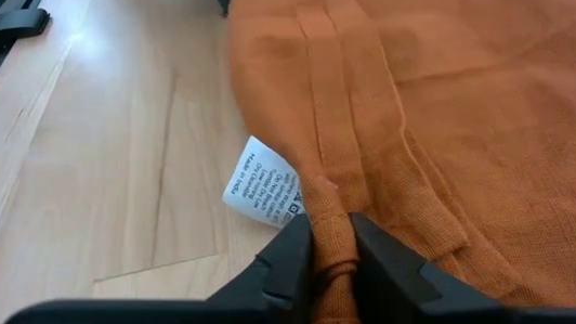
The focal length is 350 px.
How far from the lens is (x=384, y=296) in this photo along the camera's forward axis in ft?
0.24

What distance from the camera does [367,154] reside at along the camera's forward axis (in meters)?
0.13

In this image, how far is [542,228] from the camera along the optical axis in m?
0.11

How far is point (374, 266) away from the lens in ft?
0.26

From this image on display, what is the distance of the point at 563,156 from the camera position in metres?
0.12

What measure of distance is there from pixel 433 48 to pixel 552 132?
0.06 m

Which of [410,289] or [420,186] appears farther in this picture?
[420,186]

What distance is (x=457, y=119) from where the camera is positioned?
138 mm

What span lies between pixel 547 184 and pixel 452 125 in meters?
0.04

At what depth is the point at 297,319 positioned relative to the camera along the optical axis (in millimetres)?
62

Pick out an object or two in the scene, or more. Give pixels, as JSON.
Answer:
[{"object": "small white tag", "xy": [264, 195]}]

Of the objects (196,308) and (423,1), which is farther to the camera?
(423,1)

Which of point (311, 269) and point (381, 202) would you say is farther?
point (381, 202)

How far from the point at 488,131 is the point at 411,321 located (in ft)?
0.33

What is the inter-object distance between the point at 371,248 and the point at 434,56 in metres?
0.11

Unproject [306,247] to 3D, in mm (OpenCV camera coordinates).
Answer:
(4, 20, 81)

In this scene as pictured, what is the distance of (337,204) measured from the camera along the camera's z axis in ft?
0.32

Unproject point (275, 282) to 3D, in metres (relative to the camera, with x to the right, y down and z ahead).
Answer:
(-0.002, 0.022, 0.064)
